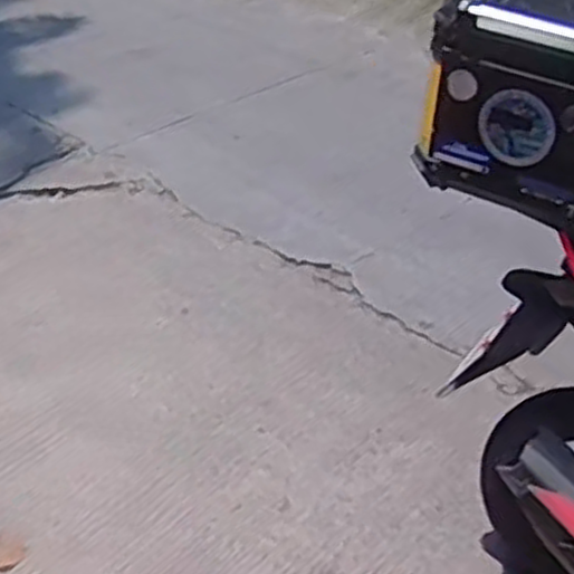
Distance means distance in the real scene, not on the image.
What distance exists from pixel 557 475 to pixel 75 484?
43.04 inches

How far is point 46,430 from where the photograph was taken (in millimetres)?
2139

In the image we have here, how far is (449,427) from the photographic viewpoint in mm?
2148

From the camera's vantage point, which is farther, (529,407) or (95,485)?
(95,485)

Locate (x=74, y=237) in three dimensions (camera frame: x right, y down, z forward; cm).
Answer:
(-64.8, -15.6, 271.5)

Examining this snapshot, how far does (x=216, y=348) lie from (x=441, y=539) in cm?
81.3

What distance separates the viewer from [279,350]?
2.400 metres

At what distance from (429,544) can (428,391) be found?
415 millimetres

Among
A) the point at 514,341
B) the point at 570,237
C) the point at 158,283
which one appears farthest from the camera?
the point at 158,283

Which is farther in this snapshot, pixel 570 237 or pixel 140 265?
pixel 140 265

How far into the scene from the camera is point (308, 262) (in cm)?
269.9

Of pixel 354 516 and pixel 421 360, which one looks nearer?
pixel 354 516

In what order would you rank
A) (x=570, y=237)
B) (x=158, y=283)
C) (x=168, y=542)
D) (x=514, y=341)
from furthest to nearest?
1. (x=158, y=283)
2. (x=168, y=542)
3. (x=514, y=341)
4. (x=570, y=237)

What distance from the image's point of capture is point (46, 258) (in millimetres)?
2637

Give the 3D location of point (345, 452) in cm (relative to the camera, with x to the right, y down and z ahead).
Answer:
(14.3, 39.3, 211.5)

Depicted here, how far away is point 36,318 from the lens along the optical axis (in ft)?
8.204

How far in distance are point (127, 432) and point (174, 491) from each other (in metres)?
0.200

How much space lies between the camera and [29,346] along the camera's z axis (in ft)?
7.991

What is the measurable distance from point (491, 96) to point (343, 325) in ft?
4.216

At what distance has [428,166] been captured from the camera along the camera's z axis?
1.372m

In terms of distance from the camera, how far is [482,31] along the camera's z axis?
120.1 centimetres

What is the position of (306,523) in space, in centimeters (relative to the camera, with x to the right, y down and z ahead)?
(4.7, 51.5, 196.6)

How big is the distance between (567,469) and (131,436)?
3.549ft
